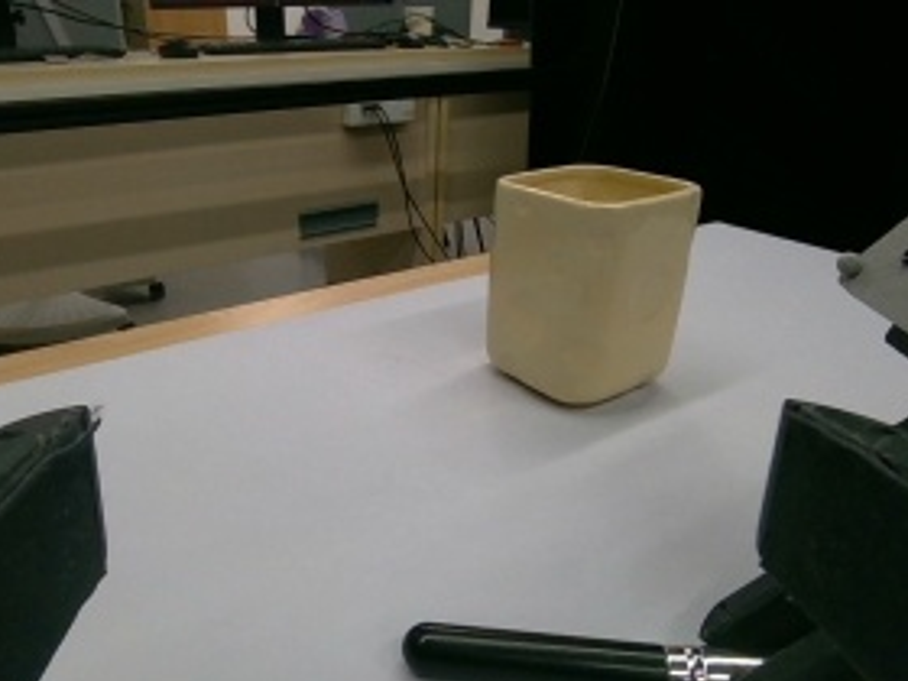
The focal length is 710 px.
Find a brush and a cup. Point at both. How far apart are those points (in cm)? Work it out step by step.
Brush: at (530, 659), depth ≈ 21.5 cm
Cup: at (591, 283), depth ≈ 33.8 cm
Difference in the image plane ≈ 14.6 cm
Depth difference = 33.8 - 21.5 = 12.3 cm
Straight-line distance = √(difference in the image plane² + depth difference²) = √(14.6² + 12.3²) = 19.1 cm
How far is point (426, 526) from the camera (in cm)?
29.5
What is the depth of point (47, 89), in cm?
120.1
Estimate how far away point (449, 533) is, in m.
0.291
